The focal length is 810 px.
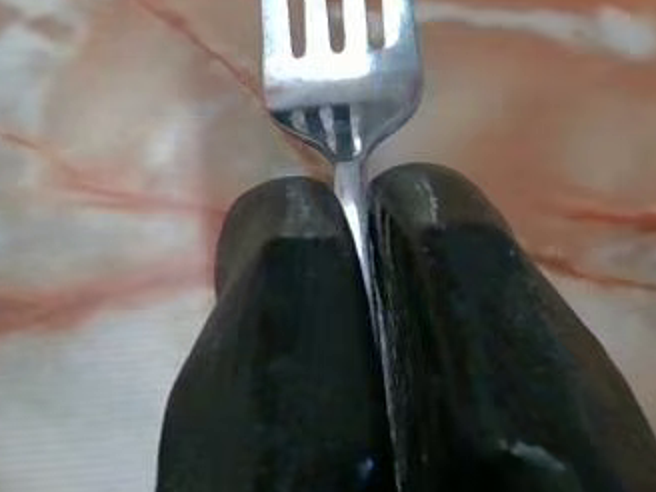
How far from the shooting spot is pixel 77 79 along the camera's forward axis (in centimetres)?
17.2

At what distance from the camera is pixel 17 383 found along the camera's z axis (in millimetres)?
133

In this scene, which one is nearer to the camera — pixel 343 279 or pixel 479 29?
pixel 343 279

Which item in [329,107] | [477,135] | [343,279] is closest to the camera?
[343,279]

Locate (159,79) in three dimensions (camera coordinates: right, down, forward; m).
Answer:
(-0.037, -0.036, 0.173)

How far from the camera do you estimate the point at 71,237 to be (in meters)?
0.150

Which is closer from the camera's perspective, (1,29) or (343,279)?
(343,279)

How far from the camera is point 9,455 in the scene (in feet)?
0.415

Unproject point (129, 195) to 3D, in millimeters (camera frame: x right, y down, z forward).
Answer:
(-39, -10, 157)

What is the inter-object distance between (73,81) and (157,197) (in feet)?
0.123

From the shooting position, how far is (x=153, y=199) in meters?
0.156

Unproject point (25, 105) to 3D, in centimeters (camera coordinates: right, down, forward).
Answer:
(-6.5, -3.0, 16.7)

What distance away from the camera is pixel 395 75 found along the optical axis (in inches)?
4.70

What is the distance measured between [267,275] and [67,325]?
7.7 centimetres

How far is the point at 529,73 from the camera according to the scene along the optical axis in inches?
7.17

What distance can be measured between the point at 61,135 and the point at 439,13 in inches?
3.57

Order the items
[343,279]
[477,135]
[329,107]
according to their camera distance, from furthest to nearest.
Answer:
[477,135] → [329,107] → [343,279]

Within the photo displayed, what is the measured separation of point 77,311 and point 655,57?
13.6cm

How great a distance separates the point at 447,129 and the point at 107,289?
77 millimetres

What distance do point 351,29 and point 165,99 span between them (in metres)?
0.062

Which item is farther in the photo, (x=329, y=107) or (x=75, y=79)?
(x=75, y=79)

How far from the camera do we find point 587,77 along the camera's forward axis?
0.598 feet

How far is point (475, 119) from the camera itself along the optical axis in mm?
174
